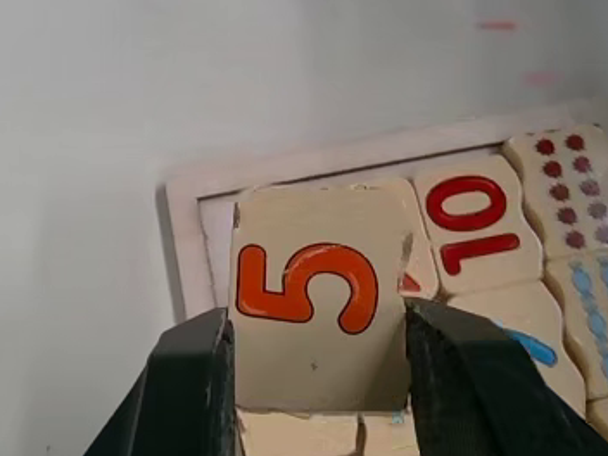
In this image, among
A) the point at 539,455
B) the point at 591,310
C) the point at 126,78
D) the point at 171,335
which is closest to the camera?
the point at 539,455

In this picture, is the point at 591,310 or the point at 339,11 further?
the point at 339,11

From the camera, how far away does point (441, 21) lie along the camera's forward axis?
0.677 ft

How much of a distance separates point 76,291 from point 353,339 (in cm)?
10.2

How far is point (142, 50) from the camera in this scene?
19.9cm

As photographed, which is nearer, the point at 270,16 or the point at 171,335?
the point at 171,335

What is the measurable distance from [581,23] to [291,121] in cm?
9.2

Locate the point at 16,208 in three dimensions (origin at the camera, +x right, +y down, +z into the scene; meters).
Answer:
(-0.079, -0.005, 0.181)

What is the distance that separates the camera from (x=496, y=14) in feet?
0.683

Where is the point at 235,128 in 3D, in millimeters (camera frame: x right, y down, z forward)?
(-19, -28, 192)

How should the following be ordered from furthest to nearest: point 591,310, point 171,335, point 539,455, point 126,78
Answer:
point 126,78 → point 591,310 → point 171,335 → point 539,455

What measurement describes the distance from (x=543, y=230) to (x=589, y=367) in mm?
36

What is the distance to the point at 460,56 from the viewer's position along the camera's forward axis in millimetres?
203

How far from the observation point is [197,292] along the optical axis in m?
0.174

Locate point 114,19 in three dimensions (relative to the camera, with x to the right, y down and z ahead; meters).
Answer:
(-0.057, -0.062, 0.202)

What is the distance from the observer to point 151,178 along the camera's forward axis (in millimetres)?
185

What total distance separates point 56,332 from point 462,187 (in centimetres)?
11.3

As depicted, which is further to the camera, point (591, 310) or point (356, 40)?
point (356, 40)

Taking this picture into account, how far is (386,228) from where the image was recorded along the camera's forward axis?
0.339 ft

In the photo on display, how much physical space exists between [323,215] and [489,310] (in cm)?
8.5

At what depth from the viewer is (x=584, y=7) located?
0.688 ft

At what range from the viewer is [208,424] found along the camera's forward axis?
0.068m
